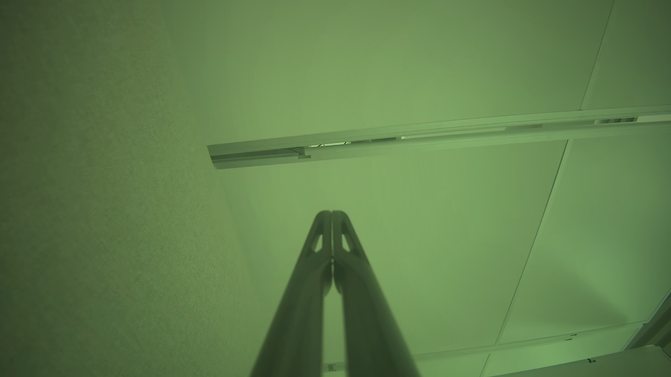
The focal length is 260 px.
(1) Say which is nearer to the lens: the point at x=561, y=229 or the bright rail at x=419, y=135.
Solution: The bright rail at x=419, y=135
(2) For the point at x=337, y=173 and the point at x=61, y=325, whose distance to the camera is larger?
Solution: The point at x=337, y=173
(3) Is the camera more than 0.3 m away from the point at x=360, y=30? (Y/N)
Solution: Y
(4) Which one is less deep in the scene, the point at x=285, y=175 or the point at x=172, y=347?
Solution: The point at x=172, y=347
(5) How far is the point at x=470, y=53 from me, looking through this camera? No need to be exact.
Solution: 0.46 m
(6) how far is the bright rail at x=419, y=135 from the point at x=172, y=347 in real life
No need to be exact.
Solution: 0.52 m
